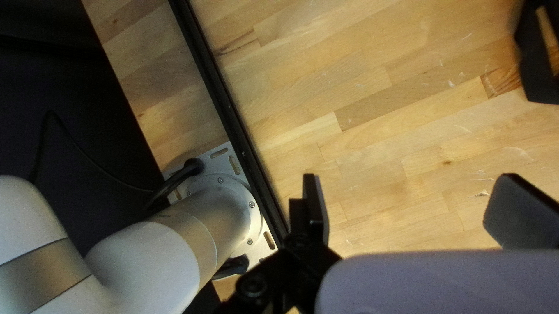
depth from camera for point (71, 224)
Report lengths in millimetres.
657 millimetres
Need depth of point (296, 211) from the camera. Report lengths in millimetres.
130 millimetres
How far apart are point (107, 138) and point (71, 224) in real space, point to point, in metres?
0.24 metres
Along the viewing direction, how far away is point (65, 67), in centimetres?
76 centimetres
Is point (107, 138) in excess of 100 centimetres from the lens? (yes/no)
no
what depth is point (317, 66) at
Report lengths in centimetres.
38 centimetres
